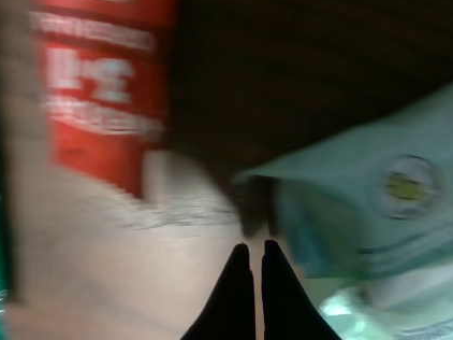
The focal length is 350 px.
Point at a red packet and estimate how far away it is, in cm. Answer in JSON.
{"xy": [103, 15], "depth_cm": 6.7}
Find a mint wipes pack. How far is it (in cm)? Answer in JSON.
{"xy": [437, 204], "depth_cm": 7.3}
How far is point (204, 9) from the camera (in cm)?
7.8
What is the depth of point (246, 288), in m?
0.068
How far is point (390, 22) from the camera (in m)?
0.080
